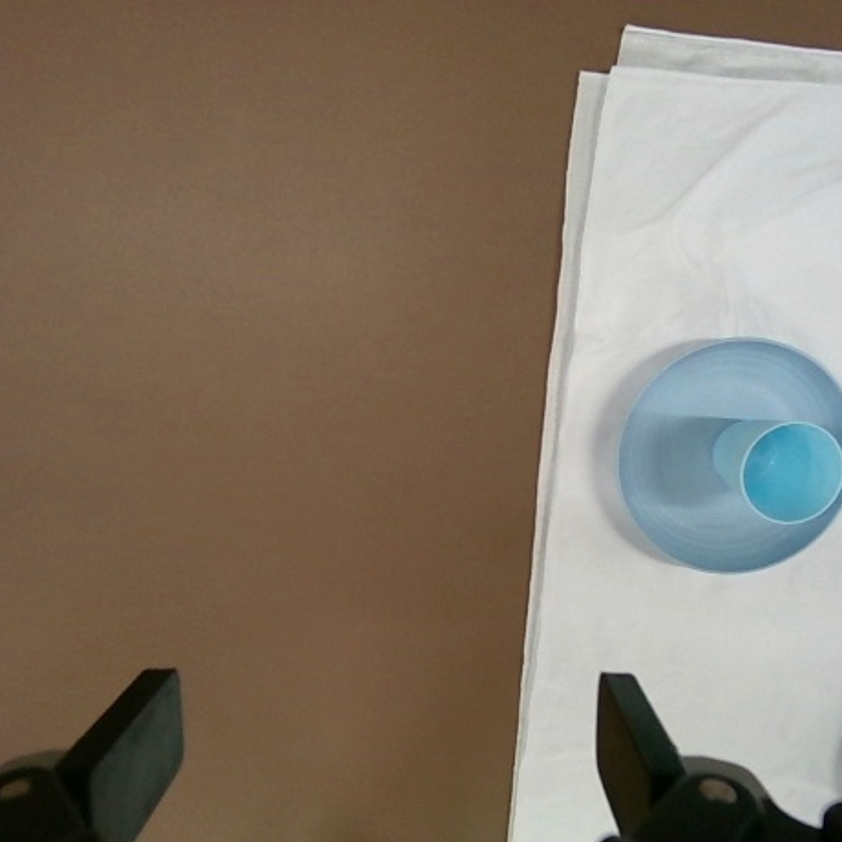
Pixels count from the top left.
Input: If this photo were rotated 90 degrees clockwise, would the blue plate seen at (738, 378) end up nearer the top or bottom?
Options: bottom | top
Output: bottom
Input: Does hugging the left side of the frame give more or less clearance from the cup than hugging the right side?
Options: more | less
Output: more
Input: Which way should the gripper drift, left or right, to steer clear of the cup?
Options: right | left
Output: left
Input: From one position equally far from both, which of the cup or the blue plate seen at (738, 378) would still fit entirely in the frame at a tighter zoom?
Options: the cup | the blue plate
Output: the cup
